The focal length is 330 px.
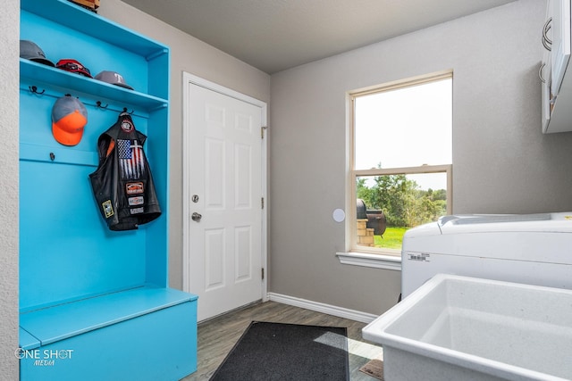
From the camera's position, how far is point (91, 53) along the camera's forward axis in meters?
2.05

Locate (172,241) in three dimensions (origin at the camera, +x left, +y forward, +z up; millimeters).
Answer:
(878, 2578, -393)

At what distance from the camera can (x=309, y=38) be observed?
2.77 meters

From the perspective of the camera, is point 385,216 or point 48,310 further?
point 385,216

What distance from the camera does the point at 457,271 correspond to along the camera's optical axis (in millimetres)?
1483

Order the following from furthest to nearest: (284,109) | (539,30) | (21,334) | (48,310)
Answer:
(284,109), (539,30), (48,310), (21,334)

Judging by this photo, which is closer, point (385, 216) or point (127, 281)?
point (127, 281)

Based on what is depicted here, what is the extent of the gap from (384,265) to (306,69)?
1984mm

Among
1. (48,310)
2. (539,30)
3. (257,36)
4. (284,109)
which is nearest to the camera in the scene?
(48,310)

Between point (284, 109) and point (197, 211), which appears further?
point (284, 109)

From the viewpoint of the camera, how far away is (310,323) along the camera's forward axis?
2826 millimetres

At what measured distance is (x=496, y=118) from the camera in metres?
2.32

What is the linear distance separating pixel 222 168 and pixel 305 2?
58.0 inches

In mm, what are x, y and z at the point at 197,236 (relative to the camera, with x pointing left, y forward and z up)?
(730, 2771, -378)

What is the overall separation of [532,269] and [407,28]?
204 centimetres

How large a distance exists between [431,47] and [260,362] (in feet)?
8.52

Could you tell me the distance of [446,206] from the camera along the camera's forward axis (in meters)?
2.58

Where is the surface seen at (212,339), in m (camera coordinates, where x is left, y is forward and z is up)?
(0.55, 2.48, -1.11)

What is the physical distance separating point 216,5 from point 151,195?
1374 millimetres

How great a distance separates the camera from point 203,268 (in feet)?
9.21

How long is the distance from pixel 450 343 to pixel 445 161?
1748mm

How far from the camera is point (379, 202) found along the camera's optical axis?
2.96 m

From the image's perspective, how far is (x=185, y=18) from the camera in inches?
97.3
